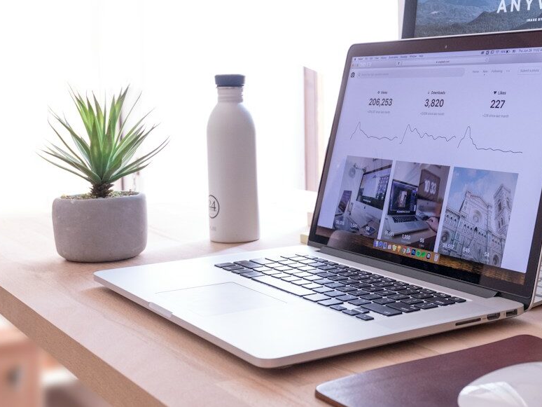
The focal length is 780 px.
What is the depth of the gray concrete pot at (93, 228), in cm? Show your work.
Opposite edges: (52, 228), (147, 228)
Actual size ≈ 12.0 cm
Size in the image = 147 - 52 = 95 px
Distance = focal length * actual size / size in the image = 780 * 12.0 / 95 = 98.5 cm
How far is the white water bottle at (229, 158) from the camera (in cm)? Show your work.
Opposite edges: (228, 73), (234, 243)
Actual size ≈ 24.1 cm
Size in the image = sqrt((234 - 228)^2 + (243 - 73)^2) = 170 px
Distance = focal length * actual size / size in the image = 780 * 24.1 / 170 = 110.6 cm
